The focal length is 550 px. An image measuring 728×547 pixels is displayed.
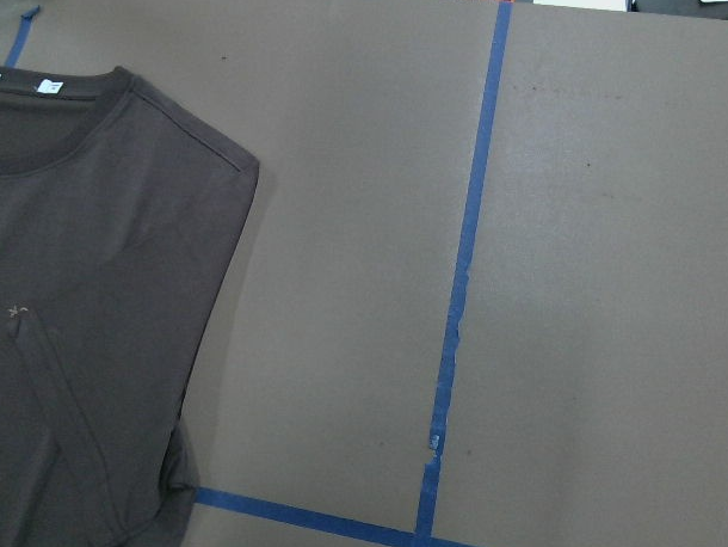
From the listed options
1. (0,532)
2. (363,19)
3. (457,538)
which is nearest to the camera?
(457,538)

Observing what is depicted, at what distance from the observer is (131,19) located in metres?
0.468

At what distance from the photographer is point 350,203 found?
0.401 metres

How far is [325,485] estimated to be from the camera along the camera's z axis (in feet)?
1.138

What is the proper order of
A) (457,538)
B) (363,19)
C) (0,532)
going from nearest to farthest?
(457,538), (0,532), (363,19)

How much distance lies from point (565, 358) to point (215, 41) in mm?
366

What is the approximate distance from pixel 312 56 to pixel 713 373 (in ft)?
1.194

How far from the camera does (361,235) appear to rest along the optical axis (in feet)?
1.290

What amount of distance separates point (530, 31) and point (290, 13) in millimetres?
194

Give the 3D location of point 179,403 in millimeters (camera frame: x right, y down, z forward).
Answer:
(-123, 87, 369)

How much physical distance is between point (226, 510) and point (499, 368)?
7.69 inches

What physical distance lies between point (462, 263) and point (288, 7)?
0.261m

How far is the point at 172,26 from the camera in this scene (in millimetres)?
461

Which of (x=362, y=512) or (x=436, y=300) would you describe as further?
(x=436, y=300)

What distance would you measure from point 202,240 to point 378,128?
0.156 m

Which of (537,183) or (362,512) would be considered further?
(537,183)

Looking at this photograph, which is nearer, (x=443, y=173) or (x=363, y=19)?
(x=443, y=173)

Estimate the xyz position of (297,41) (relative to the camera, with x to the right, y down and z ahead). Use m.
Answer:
(-0.054, -0.188, 0.446)

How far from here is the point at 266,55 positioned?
1.460ft

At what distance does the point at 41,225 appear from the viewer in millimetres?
418

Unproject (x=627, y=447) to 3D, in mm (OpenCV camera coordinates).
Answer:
(161, 106, 338)

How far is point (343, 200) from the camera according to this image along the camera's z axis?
0.402 metres

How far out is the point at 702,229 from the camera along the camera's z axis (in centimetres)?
37.2
